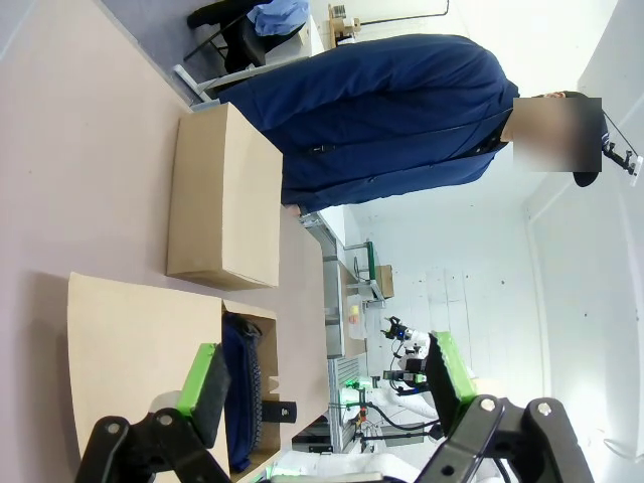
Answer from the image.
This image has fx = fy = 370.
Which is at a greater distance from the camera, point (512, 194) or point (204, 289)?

point (512, 194)

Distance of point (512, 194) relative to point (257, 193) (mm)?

3426

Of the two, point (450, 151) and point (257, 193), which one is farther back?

point (450, 151)

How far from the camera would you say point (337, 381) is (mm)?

2017

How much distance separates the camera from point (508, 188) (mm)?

3201

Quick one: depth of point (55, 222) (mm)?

274

